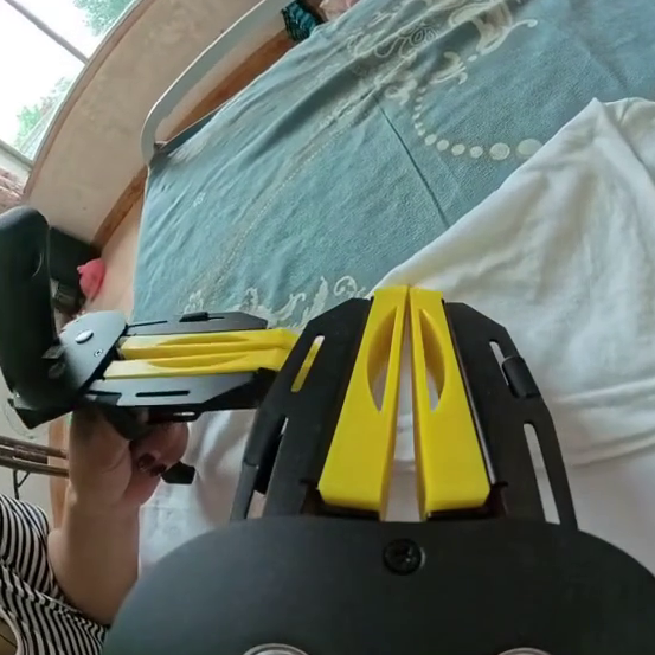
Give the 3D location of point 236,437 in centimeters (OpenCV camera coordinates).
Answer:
(-9.8, 11.4, 33.9)

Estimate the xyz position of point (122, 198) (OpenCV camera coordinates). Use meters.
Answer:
(-2.489, -1.414, 3.421)

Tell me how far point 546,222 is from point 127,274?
3.46 metres

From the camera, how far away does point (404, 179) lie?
0.976 feet

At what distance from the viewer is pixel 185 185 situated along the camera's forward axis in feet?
2.06

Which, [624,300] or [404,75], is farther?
[404,75]

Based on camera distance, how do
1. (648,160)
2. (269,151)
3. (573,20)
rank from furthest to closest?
(269,151) → (573,20) → (648,160)

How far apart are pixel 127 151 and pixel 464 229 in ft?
13.61

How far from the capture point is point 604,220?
0.17 m

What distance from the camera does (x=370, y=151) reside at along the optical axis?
33.7cm

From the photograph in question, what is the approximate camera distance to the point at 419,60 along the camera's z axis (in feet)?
1.09

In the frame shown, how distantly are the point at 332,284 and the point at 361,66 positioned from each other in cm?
35.1

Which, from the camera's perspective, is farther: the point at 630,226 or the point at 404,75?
the point at 404,75

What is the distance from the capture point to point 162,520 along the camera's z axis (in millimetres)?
390

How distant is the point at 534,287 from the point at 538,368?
0.201ft

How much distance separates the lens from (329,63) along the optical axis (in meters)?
0.46

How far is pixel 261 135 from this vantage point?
49.9cm

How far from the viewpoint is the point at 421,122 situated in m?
0.30

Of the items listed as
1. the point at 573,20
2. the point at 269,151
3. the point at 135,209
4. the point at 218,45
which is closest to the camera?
the point at 573,20

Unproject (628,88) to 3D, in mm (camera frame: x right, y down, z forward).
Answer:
(266, -223, 166)

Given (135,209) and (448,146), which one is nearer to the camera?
(448,146)

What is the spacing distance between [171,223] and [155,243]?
5.4cm

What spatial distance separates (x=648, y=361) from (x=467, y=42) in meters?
0.42
